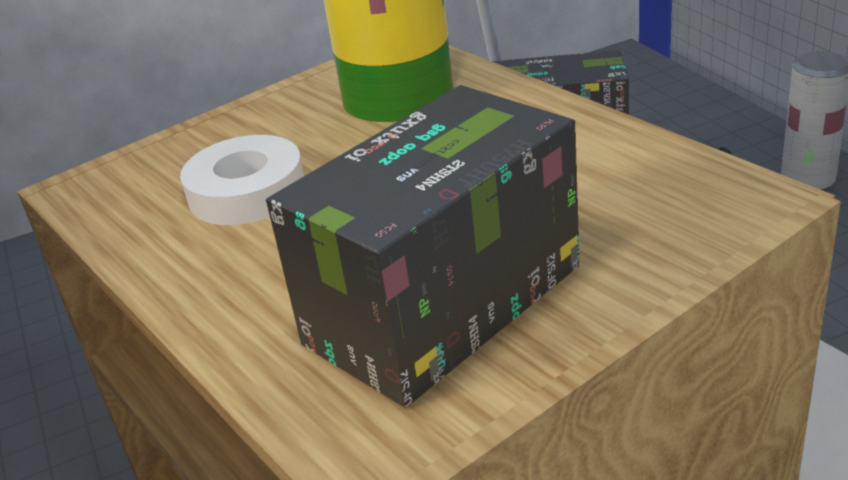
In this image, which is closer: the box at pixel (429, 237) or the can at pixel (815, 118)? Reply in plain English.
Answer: The box is closest.
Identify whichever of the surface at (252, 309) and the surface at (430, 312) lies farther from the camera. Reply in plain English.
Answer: My answer is the surface at (252, 309).
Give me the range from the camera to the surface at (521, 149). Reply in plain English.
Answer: Its depth is about 418 mm.
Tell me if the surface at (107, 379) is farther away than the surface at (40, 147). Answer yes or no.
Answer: no
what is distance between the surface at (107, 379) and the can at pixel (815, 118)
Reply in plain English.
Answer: I get 688 mm.
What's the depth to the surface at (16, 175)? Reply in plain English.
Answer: Approximately 1067 mm.
